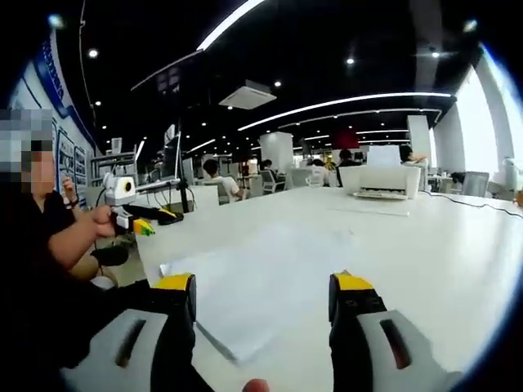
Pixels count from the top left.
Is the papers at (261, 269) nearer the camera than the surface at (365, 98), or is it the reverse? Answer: the papers at (261, 269)
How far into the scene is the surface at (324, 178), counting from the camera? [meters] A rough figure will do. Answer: 2.7 metres
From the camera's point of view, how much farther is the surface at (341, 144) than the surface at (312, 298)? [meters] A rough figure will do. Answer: 2.6 metres
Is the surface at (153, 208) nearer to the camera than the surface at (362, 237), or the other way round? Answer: the surface at (362, 237)
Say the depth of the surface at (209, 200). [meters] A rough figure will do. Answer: 2.1 metres
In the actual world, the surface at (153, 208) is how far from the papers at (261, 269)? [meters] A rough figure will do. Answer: 0.3 metres
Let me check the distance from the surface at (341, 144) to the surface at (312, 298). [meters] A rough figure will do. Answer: 3.1 metres
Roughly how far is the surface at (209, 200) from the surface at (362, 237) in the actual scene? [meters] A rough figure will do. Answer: 2.0 metres
